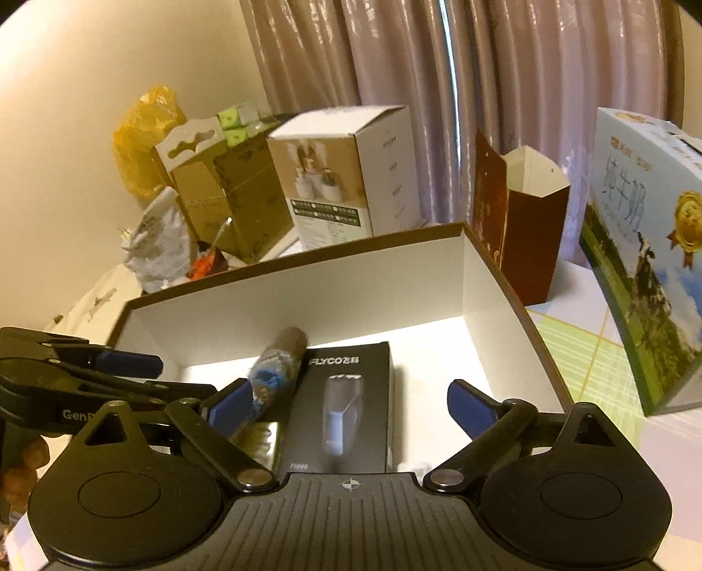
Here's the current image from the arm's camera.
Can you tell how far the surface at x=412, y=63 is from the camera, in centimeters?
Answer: 97.4 centimeters
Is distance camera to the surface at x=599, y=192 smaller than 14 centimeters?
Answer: No
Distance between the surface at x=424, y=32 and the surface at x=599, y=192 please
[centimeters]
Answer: 101.0 centimeters
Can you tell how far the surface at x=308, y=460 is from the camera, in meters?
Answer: 0.217 meters
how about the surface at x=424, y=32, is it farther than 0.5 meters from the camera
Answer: Yes
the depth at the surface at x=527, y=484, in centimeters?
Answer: 5.0 centimeters
